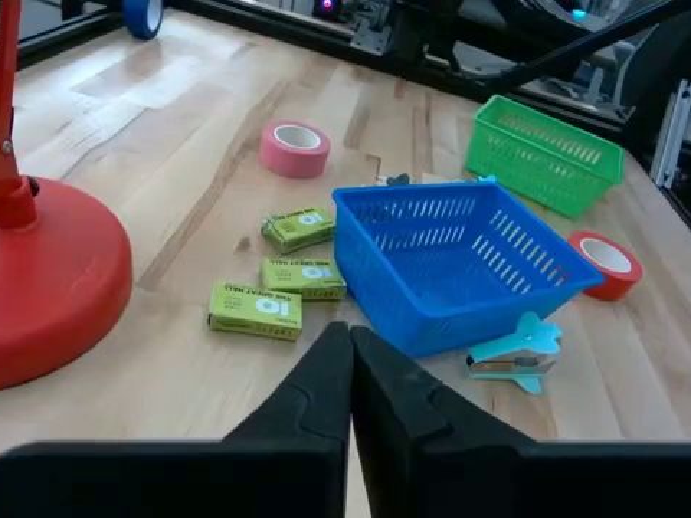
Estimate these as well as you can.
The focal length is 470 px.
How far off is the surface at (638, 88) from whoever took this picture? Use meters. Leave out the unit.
0.792
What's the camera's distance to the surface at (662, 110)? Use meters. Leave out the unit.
0.775
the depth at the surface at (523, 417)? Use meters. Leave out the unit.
0.315
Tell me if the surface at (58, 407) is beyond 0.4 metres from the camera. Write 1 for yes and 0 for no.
0
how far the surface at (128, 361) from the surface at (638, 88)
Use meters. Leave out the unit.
0.866
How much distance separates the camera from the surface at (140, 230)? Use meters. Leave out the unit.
0.338
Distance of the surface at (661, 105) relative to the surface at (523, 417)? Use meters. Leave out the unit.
0.685
